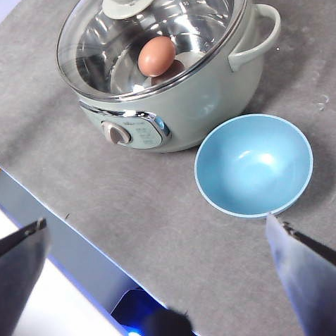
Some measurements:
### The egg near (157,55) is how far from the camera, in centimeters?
Looks like 42.0 centimeters.

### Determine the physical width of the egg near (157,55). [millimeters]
It measures about 58 millimeters.

